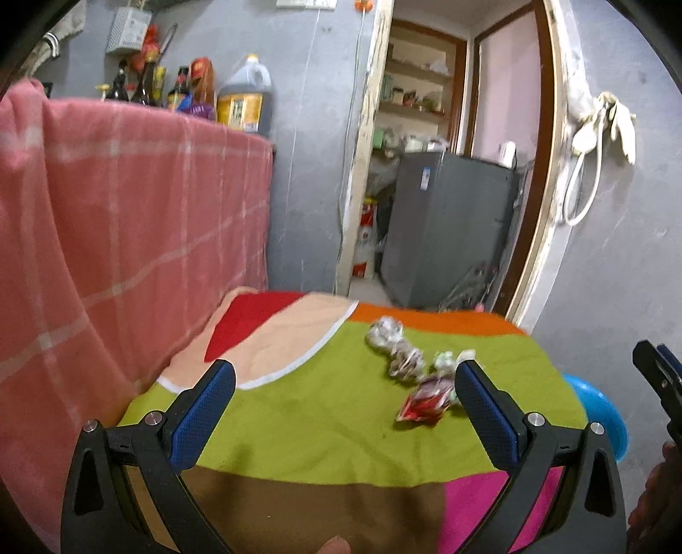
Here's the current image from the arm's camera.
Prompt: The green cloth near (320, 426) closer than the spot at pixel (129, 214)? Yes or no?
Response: No

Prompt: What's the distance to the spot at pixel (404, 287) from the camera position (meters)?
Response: 1.295 meters

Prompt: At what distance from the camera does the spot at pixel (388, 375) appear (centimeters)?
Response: 26.8 centimeters

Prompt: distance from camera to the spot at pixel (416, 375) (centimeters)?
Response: 24.4 centimeters

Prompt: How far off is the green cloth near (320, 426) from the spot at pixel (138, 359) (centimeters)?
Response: 17.5 centimeters

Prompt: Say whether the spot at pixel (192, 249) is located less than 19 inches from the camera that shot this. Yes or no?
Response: Yes

